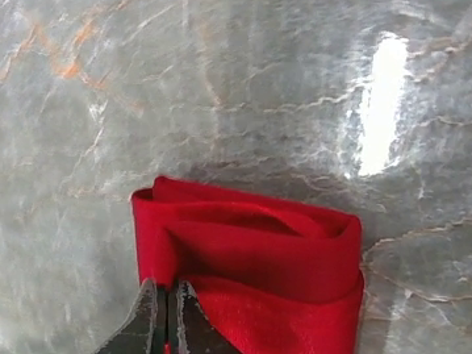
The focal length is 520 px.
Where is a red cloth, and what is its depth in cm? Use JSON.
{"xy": [271, 265], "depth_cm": 14.2}
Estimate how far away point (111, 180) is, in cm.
20.4
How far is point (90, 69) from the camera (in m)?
0.19
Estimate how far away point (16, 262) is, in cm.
27.4
